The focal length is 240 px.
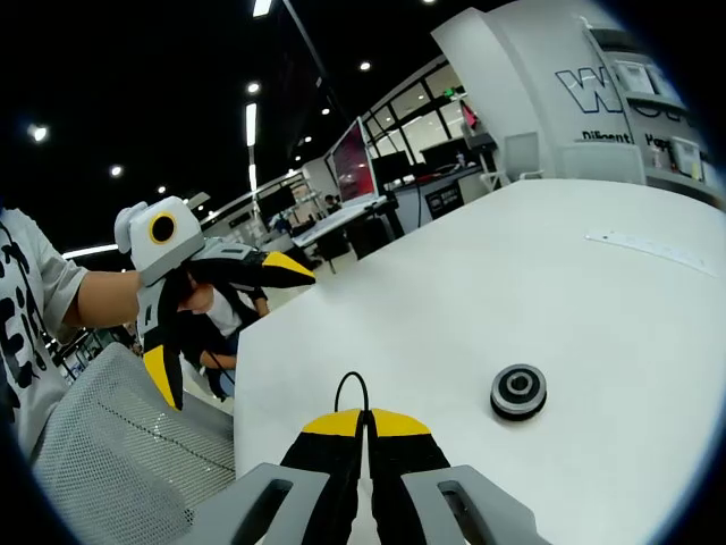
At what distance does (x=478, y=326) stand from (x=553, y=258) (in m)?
0.18

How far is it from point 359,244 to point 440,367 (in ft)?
8.12

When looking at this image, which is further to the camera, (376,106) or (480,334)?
(376,106)

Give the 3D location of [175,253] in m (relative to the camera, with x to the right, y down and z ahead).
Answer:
(-0.170, -0.032, 0.164)

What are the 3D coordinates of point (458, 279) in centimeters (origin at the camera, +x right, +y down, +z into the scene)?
(13.4, -1.4, 32.6)

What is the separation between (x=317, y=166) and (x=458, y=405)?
17.516 ft

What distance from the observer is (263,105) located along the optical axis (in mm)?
2303

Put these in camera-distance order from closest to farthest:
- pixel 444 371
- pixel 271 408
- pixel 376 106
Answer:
pixel 444 371, pixel 271 408, pixel 376 106

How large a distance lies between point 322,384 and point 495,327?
19.2 centimetres

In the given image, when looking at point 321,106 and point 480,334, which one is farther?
point 321,106

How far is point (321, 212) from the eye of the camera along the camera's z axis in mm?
4429

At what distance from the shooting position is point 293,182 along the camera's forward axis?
4.56 metres

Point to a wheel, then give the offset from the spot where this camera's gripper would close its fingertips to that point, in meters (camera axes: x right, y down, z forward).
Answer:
(518,390), offset (0.101, 0.007, 0.004)

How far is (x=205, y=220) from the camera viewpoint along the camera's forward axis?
4377 mm

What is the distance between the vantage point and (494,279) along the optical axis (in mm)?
287

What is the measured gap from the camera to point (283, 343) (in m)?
0.37

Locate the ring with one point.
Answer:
[353, 392]

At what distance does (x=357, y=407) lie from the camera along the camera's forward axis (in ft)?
0.66

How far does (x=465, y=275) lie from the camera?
32.9cm
